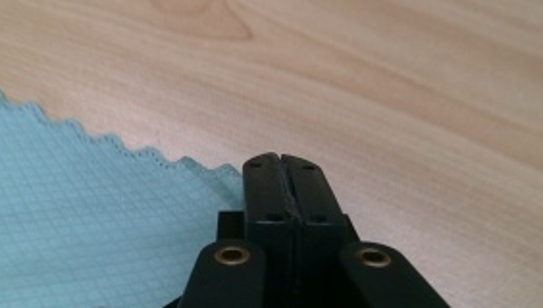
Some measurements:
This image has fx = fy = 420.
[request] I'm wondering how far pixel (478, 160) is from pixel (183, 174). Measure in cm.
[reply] 9.1
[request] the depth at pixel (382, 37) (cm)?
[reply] 15.4
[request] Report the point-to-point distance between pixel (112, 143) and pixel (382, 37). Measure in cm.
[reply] 10.0
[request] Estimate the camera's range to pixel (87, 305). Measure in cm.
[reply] 10.0
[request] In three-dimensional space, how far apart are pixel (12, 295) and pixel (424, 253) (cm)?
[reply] 10.9
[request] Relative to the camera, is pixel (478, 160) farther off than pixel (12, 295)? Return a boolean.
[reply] True
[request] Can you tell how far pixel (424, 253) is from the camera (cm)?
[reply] 11.8
